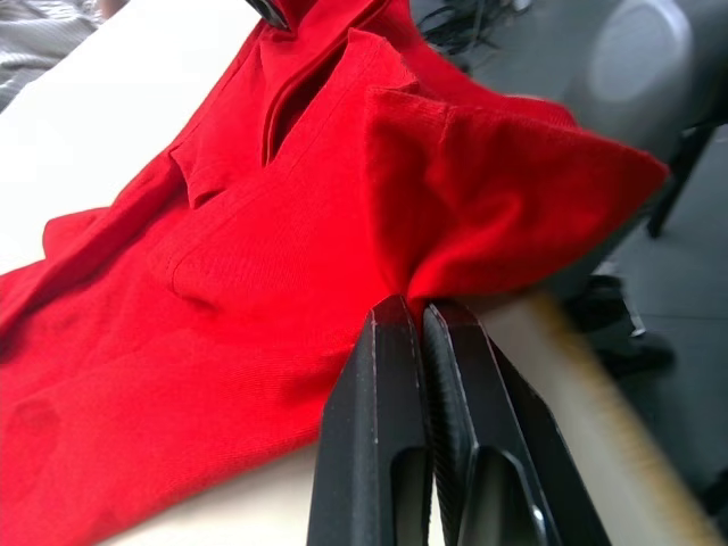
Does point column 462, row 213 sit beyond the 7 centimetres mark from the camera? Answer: Yes.
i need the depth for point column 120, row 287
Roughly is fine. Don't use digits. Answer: Twenty-one centimetres.
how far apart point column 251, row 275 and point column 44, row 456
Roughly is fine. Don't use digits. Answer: Eleven centimetres.
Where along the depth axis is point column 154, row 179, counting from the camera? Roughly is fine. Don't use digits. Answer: Twenty-four centimetres.
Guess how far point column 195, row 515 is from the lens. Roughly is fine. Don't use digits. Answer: Fourteen centimetres.
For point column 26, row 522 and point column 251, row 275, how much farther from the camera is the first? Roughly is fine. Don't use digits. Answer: Two centimetres.
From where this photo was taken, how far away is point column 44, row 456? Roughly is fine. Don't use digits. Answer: Sixteen centimetres.
